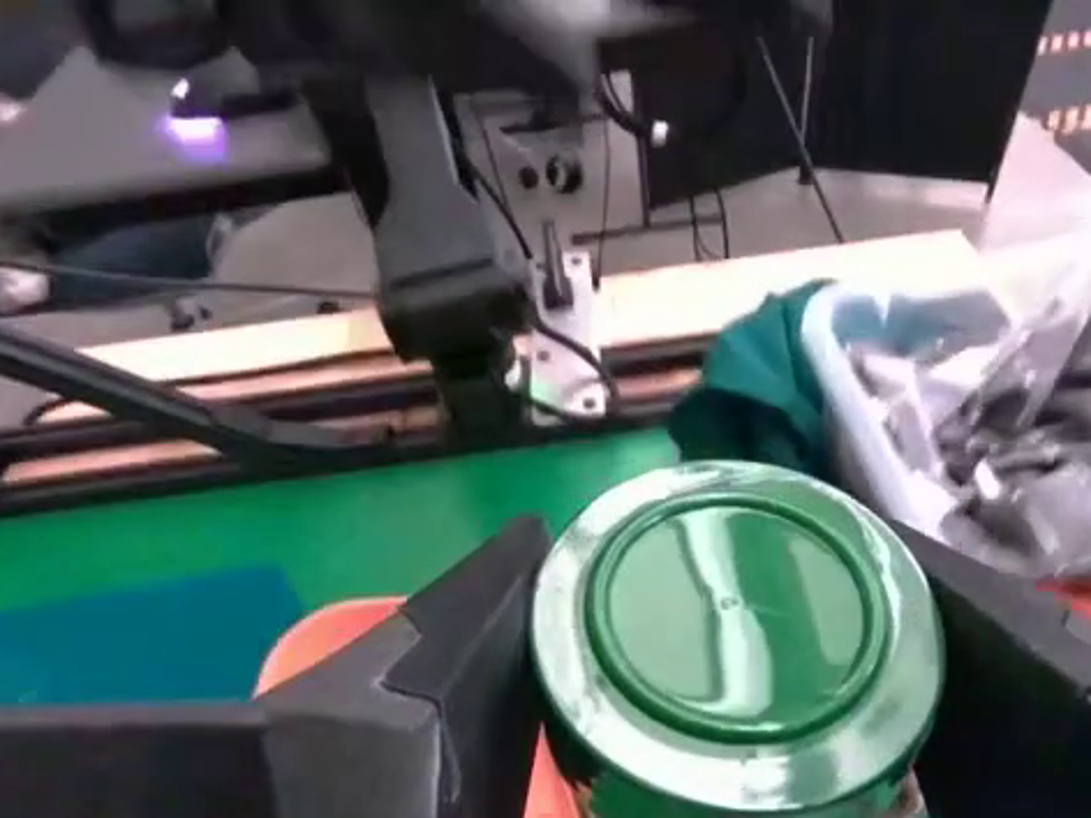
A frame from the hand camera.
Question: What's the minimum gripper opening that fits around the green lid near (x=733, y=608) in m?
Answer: 0.034 m

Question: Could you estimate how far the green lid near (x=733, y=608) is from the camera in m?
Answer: 0.086 m

